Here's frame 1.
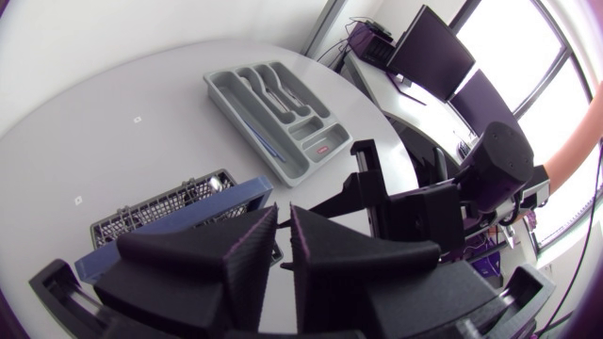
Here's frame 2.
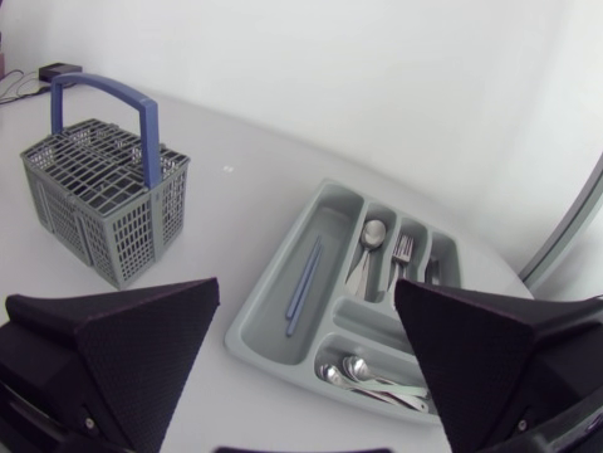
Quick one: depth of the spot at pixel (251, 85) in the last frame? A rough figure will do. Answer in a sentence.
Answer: The distance from the camera to the spot at pixel (251, 85) in the last frame is 73 centimeters.
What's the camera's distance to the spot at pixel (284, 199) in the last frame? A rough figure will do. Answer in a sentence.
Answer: From the look of it, the spot at pixel (284, 199) in the last frame is 54 centimeters from the camera.
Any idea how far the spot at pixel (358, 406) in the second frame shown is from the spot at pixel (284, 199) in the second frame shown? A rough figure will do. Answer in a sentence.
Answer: The distance of the spot at pixel (358, 406) in the second frame shown from the spot at pixel (284, 199) in the second frame shown is about 38 centimeters.
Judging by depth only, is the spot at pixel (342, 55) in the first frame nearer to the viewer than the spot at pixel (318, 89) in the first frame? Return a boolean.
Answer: False
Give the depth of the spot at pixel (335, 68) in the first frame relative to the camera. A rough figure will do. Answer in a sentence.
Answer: The spot at pixel (335, 68) in the first frame lies at roughly 146 centimeters from the camera.
